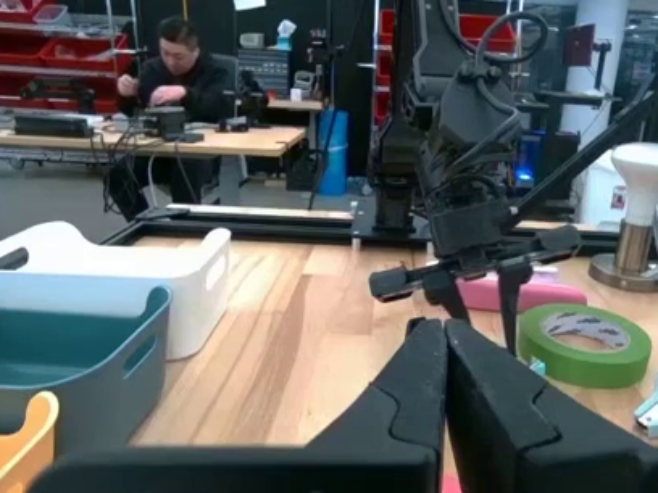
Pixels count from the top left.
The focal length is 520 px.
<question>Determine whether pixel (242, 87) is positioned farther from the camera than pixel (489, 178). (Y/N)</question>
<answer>Y.</answer>
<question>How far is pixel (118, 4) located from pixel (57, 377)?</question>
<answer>5.03 m.</answer>
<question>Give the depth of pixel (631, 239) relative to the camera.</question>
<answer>0.61 m.</answer>
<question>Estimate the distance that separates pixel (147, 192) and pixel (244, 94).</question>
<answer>0.64 m.</answer>
